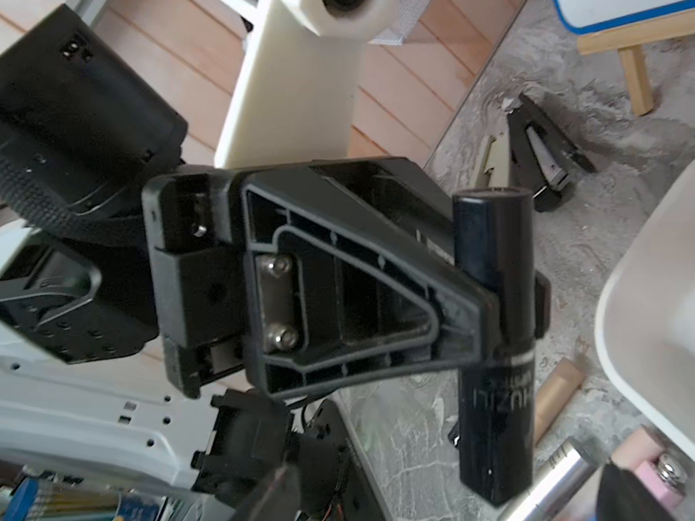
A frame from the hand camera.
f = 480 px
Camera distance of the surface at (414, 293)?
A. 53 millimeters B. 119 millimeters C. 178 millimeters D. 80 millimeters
B
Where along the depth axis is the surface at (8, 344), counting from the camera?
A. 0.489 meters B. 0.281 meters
B
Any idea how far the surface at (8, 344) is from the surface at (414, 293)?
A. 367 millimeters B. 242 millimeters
B
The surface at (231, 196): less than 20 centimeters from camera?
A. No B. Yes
B
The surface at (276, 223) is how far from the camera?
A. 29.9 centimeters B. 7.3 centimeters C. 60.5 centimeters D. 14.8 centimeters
D
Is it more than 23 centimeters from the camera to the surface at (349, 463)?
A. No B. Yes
B
